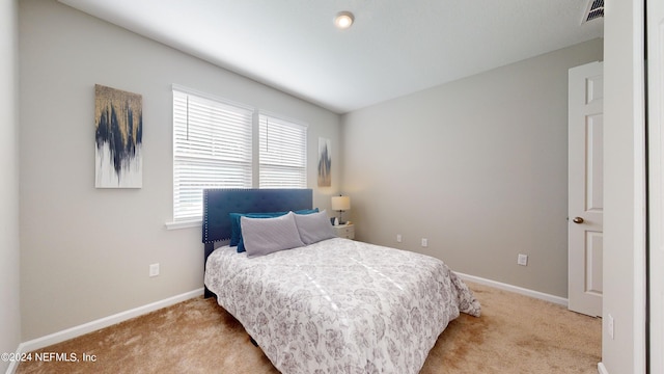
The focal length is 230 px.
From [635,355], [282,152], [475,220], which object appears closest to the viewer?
[635,355]

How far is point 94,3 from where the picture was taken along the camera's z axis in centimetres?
184

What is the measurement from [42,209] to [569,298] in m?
4.62

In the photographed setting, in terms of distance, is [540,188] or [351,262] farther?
[540,188]

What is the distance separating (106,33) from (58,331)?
2471 mm

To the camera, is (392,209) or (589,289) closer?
(589,289)

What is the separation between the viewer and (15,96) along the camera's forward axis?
1603mm

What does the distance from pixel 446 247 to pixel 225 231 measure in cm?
286

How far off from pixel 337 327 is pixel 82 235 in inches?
87.4

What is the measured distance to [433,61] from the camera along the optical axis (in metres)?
2.63

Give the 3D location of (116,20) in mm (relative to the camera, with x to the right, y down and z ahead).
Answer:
(-1871, -1447, 2014)

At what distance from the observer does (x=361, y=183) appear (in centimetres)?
414

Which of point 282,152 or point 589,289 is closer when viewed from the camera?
point 589,289

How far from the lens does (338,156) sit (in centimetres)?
444

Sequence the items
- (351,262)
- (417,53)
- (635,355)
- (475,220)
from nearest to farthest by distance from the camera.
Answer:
(635,355)
(351,262)
(417,53)
(475,220)

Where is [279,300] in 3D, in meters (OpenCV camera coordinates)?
(-0.34, 0.73, 1.50)

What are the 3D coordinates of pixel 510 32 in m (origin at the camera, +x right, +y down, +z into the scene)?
(1.66, -1.43, 2.15)

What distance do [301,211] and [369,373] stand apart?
227cm

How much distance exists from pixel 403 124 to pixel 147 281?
12.1ft

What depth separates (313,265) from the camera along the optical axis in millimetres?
1930

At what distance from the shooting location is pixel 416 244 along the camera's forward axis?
346 cm

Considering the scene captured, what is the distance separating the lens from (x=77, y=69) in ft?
6.21

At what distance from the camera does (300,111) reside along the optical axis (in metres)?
3.71
